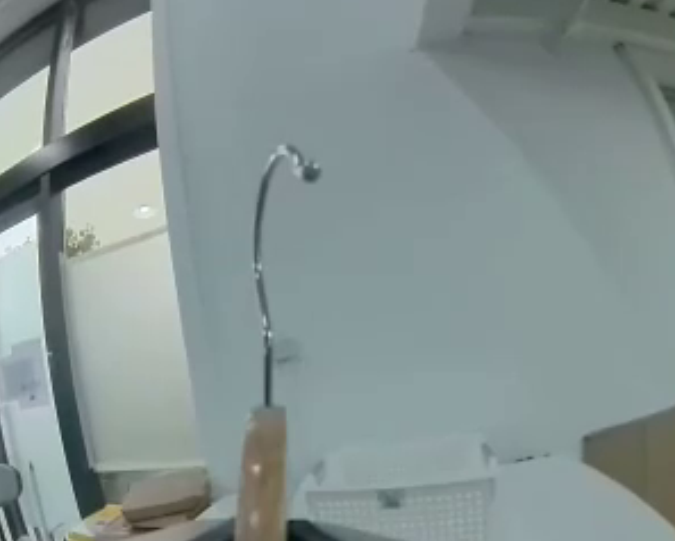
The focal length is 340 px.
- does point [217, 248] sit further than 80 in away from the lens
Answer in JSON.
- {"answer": false}
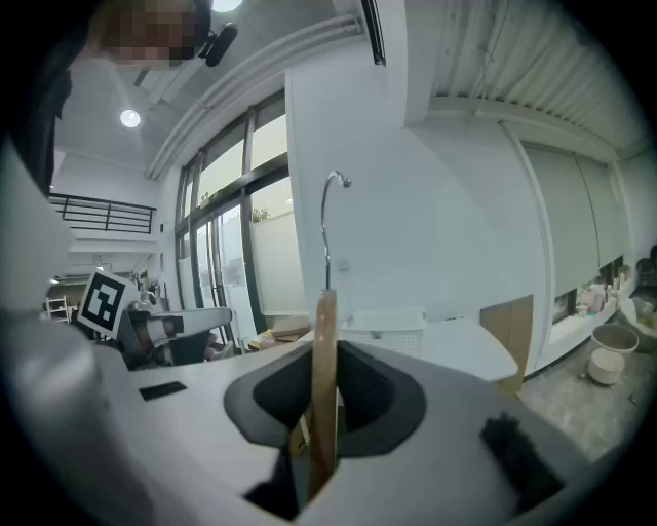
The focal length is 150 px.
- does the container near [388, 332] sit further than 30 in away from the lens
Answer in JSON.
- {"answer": false}
